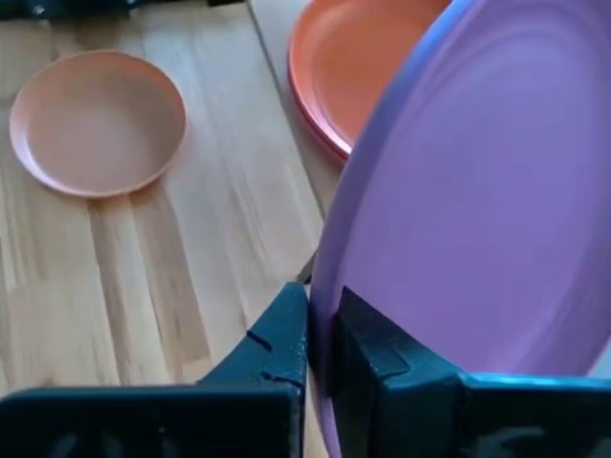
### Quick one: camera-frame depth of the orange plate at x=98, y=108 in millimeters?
481 mm.

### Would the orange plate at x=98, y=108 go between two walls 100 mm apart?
No.

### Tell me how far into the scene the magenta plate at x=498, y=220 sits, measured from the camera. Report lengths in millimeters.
160 mm.

